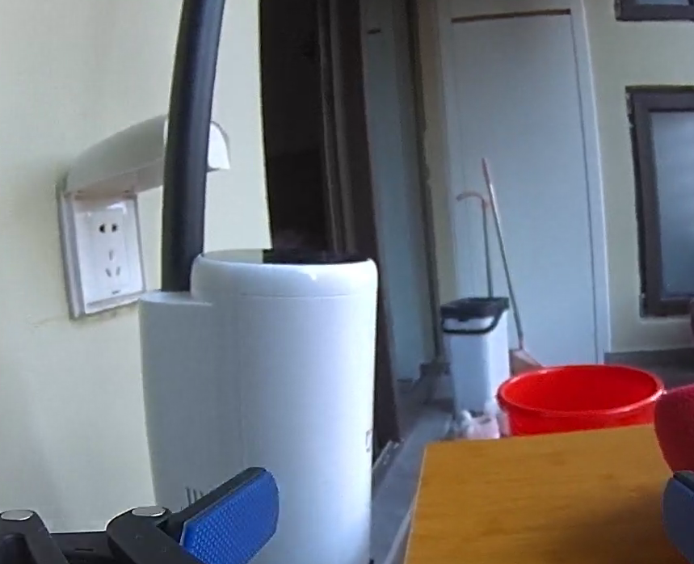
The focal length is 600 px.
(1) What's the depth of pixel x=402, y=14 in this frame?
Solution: roughly 241.6 cm
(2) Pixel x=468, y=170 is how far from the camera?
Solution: roughly 241.2 cm
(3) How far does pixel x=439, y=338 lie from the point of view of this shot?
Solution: roughly 251.8 cm
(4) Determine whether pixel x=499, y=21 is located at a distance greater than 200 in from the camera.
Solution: no
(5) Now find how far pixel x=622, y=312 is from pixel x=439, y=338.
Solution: roughly 78.7 cm
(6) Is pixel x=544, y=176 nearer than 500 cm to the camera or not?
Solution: yes
